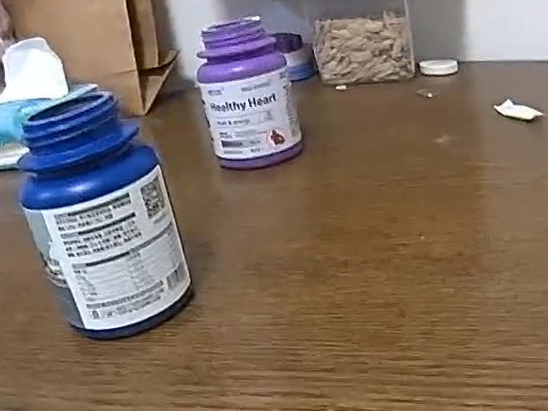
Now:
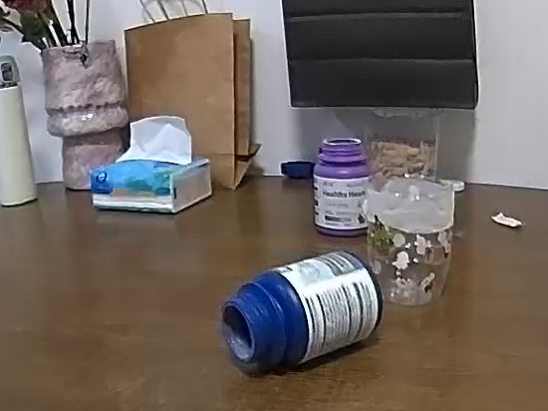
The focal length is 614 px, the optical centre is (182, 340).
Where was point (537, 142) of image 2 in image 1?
out of view
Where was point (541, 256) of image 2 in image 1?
out of view
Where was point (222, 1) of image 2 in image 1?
out of view
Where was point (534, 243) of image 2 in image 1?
out of view
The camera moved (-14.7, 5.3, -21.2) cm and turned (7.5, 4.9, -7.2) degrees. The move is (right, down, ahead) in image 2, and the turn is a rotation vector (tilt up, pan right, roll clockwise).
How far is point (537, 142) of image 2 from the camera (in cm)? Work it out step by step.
Same point in image 1: out of view, so can't triangulate
Depth by eye ≈ 78.4 cm
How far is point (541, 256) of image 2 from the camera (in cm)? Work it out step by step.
Same point in image 1: out of view, so can't triangulate
Depth by eye ≈ 54.8 cm
